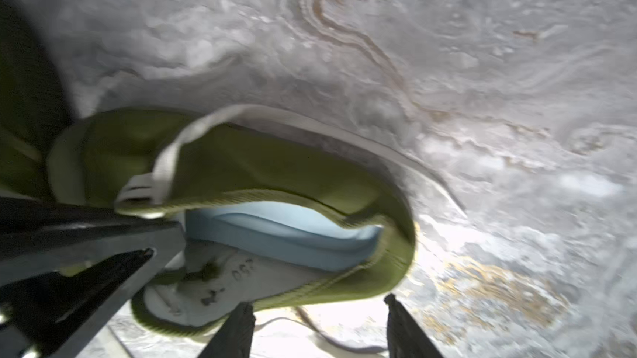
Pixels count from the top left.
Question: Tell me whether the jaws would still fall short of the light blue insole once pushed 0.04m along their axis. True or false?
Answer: True.

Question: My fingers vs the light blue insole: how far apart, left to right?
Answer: 0.020m to the left to line up with the light blue insole.

